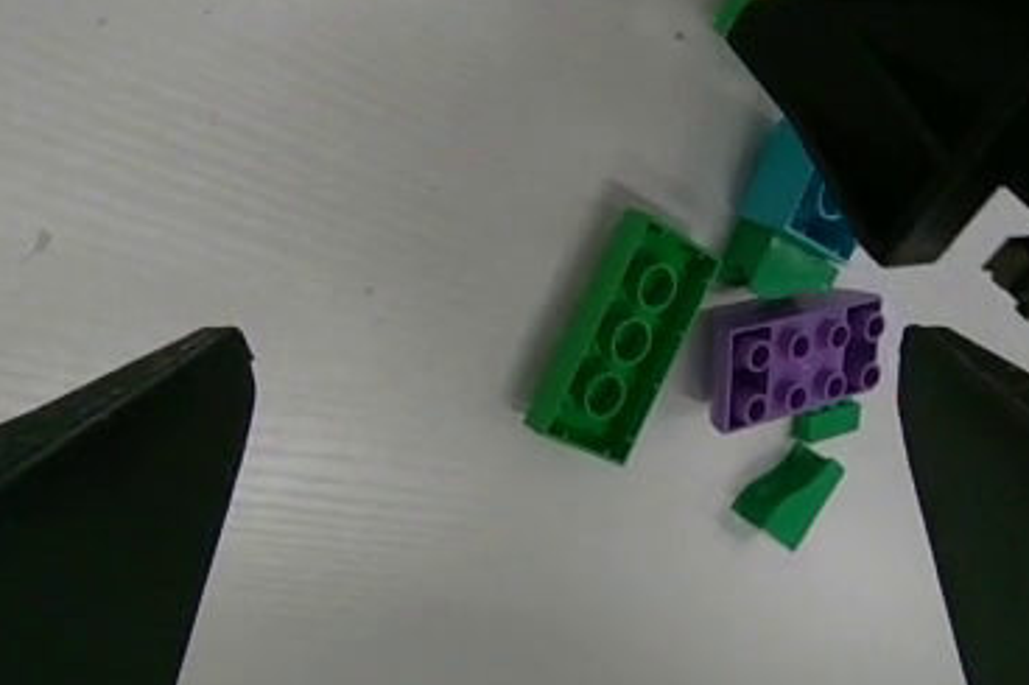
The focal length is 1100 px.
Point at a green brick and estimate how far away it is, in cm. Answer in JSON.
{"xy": [596, 390], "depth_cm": 29.6}
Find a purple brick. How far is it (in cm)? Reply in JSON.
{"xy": [789, 356], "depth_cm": 31.5}
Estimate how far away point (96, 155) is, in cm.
21.7
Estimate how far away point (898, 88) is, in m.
0.224
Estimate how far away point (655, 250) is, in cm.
29.6
